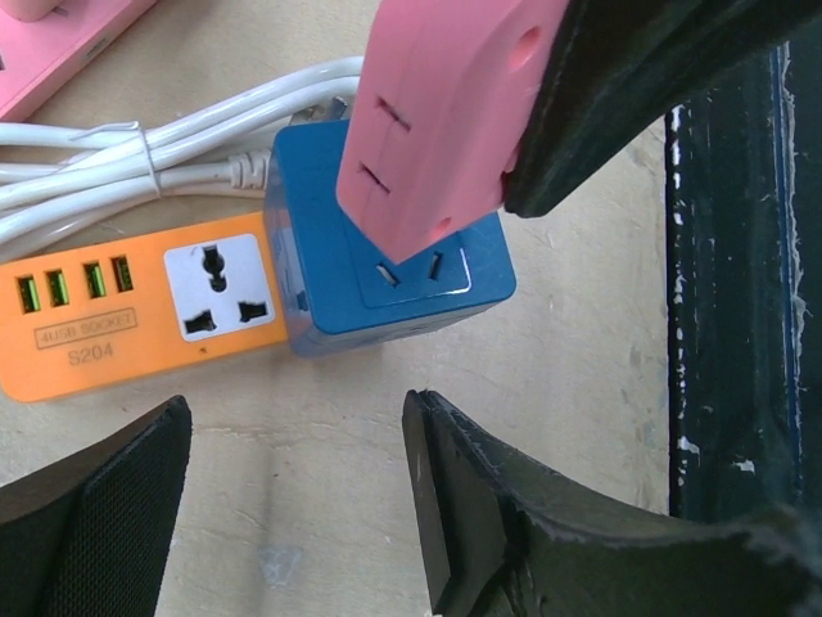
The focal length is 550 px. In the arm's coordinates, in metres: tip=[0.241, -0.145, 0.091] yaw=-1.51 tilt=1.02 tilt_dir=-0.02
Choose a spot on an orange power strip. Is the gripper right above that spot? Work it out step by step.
Orange power strip: at (104, 323)
Where the gripper would land: (289, 405)
Offset right in the picture ≈ -0.066 m
Offset up in the picture ≈ 0.027 m
Picture right, in the arm's axes = (cos(yaw), sin(yaw)) = (cos(-1.51), sin(-1.51)) = (0.061, -0.998)
Picture up, in the arm's axes = (-sin(yaw), cos(yaw)) = (0.998, 0.061)
Move = offset right × picture right + offset up × picture up = -0.066 × (0.061, -0.998) + 0.027 × (0.998, 0.061) = (0.023, 0.068) m
Goal = tip + move = (0.241, -0.145) + (0.023, 0.068) = (0.264, -0.077) m
Distance to move = √(0.023² + 0.068²) = 0.072 m
Lined up (within 0.02 m)? 0.072 ≥ 0.02, so no
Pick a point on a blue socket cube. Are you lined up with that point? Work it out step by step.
Blue socket cube: at (335, 296)
Where the gripper would land: (289, 405)
Offset right in the picture ≈ 0.007 m
Offset up in the picture ≈ 0.028 m
Picture right, in the arm's axes = (cos(yaw), sin(yaw)) = (cos(-1.51), sin(-1.51)) = (0.061, -0.998)
Picture up, in the arm's axes = (-sin(yaw), cos(yaw)) = (0.998, 0.061)
Move = offset right × picture right + offset up × picture up = 0.007 × (0.061, -0.998) + 0.028 × (0.998, 0.061) = (0.028, -0.005) m
Goal = tip + move = (0.241, -0.145) + (0.028, -0.005) = (0.269, -0.150) m
Distance to move = √(0.028² + (-0.005)²) = 0.028 m
Lined up (within 0.02 m)? 0.028 ≥ 0.02, so no
